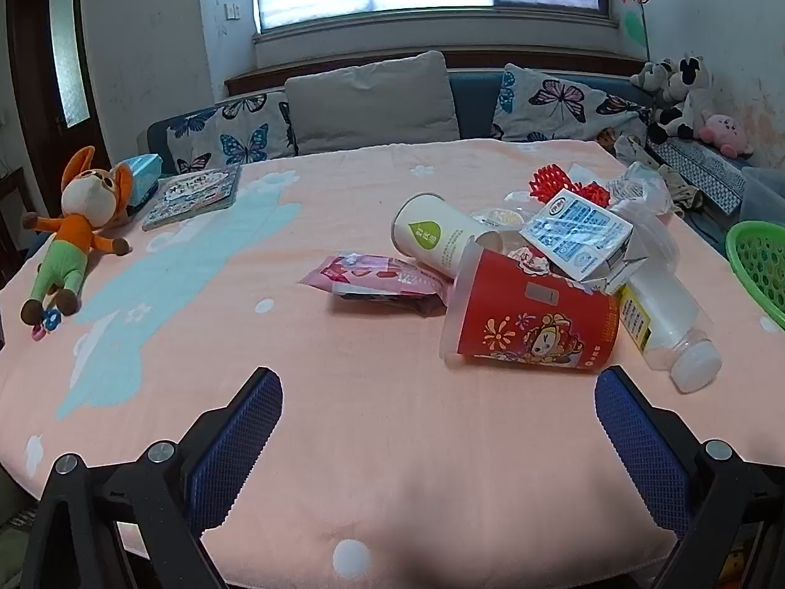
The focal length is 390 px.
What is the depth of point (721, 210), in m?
0.957
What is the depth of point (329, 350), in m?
0.300
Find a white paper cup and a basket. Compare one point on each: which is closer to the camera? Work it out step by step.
White paper cup: at (430, 232), depth ≈ 33.3 cm
Basket: at (767, 274), depth ≈ 44.1 cm
Compare the depths: 33.3 < 44.1
Closer to the camera: white paper cup
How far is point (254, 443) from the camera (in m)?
0.087
